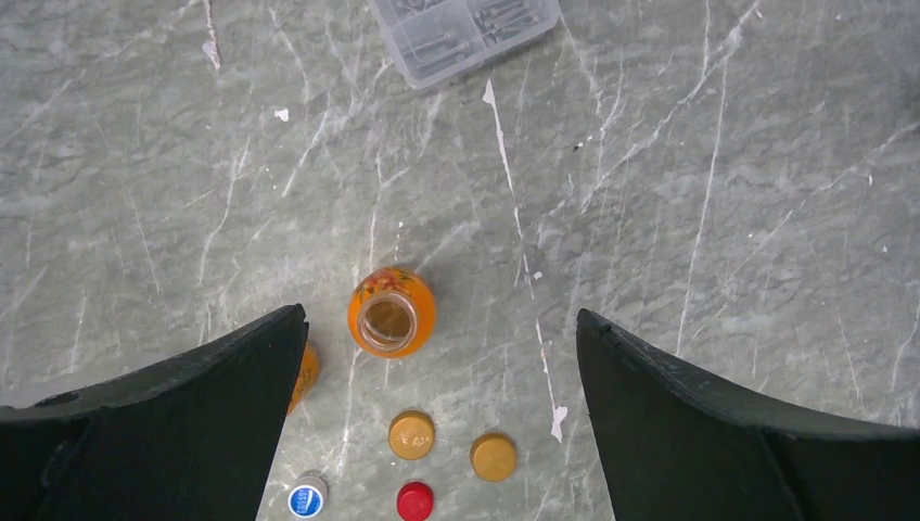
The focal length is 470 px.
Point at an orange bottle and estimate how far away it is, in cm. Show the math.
Location: (391, 306)
Opposite edges: (361, 283), (422, 344)
Span in the image = sqrt((422 - 361)^2 + (344 - 283)^2) = 86 px
True span: about 5.9 cm
Depth = focal length * true span / span in the image = 470 * 5.9 / 86 = 32.2 cm
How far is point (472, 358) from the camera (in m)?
0.414
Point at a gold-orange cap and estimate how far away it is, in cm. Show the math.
Location: (410, 426)
Opposite edges: (411, 410), (411, 459)
Span in the image = 459 - 410 = 49 px
True span: about 4.2 cm
Depth = focal length * true span / span in the image = 470 * 4.2 / 49 = 40.3 cm
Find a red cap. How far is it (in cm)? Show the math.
Location: (417, 496)
Opposite edges: (397, 501), (433, 501)
Span in the image = 433 - 397 = 36 px
True span: about 3.1 cm
Depth = focal length * true span / span in the image = 470 * 3.1 / 36 = 40.5 cm
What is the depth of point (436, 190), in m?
0.408
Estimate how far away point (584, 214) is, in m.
0.418
